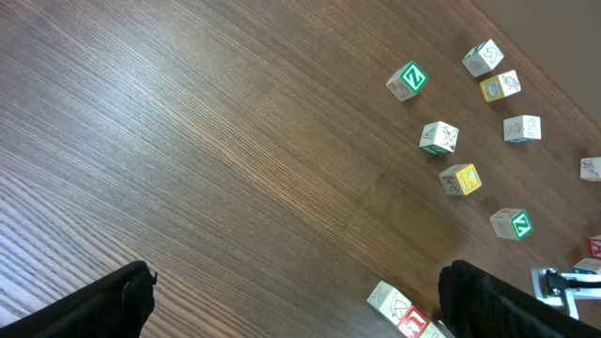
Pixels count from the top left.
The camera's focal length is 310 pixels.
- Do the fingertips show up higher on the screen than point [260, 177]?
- No.
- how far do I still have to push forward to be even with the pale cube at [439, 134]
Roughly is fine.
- 27 cm.
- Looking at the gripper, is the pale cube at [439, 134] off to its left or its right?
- Right.
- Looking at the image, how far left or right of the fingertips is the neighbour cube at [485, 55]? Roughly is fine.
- 23 cm right.
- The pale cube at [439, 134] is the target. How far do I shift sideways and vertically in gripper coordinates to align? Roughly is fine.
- 16 cm right, 5 cm down.
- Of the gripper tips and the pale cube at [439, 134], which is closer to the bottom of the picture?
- The gripper tips.
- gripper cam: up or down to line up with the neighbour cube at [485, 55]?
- Up.
